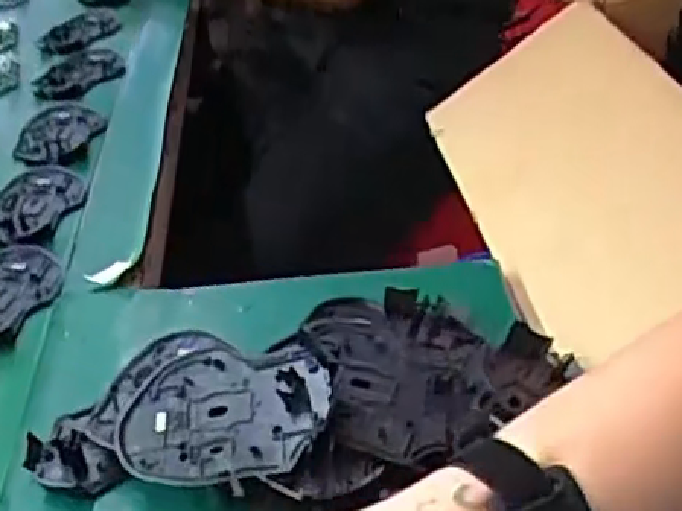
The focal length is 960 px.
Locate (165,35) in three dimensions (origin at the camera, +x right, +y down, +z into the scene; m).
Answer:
(-0.182, -0.228, 0.988)

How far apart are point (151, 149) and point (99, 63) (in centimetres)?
20.0

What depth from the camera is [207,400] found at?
49.2cm

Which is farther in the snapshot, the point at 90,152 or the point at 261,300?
the point at 90,152

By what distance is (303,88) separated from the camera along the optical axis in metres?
1.299

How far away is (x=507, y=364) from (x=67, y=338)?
0.273 metres

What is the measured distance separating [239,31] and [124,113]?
0.425m

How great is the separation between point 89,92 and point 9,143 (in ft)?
0.368

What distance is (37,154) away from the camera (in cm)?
82.3

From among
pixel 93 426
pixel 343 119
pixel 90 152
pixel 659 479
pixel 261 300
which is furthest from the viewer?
pixel 343 119

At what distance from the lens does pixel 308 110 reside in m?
1.322

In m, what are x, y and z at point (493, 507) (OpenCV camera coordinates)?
(0.057, 0.094, 0.361)

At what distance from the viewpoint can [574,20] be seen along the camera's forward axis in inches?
35.68

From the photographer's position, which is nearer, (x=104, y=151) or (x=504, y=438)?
(x=504, y=438)

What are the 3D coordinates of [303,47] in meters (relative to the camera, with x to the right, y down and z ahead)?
(-0.050, -0.276, 1.270)

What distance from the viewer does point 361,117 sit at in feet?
4.428

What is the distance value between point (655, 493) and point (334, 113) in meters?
0.999

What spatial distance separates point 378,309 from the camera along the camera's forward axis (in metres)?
0.582

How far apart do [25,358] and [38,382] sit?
4.1 cm

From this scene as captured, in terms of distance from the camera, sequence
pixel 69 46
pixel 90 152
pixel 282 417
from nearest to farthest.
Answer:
1. pixel 282 417
2. pixel 90 152
3. pixel 69 46

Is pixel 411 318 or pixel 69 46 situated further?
pixel 69 46

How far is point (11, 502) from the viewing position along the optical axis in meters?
0.499

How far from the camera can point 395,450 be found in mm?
462
